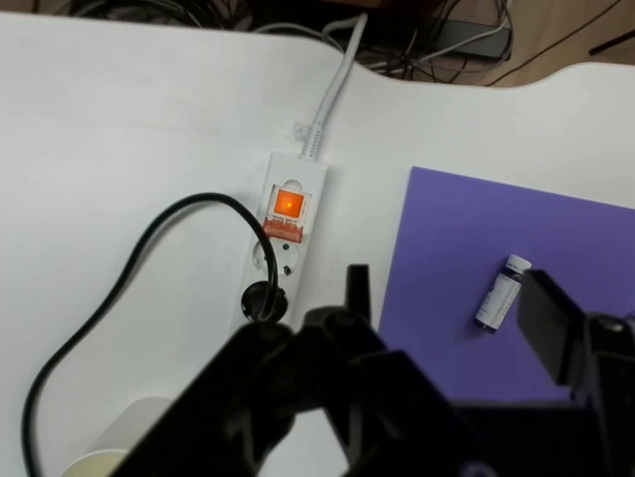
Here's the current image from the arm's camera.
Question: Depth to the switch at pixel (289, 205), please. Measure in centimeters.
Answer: roughly 42.9 centimeters

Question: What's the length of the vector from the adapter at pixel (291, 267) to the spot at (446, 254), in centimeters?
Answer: roughly 15.3 centimeters

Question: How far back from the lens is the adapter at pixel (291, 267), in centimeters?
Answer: roughly 43.5 centimeters

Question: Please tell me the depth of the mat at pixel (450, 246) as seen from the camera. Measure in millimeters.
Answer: roughly 466 millimeters

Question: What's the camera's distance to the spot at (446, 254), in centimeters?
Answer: roughly 46.7 centimeters

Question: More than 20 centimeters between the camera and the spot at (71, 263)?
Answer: yep

